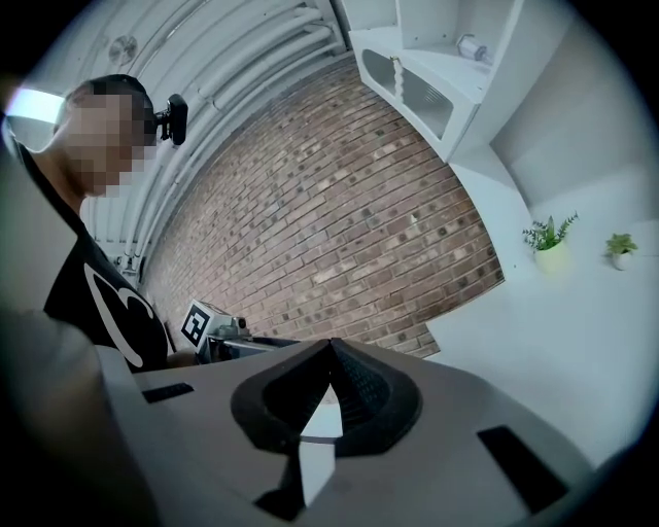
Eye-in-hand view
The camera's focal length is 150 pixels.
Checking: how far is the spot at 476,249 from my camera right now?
534 mm
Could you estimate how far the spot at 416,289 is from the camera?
622 mm
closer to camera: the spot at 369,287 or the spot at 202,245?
the spot at 369,287
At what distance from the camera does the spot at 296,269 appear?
796 mm
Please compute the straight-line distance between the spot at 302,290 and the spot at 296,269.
116 mm
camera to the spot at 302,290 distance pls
787 mm
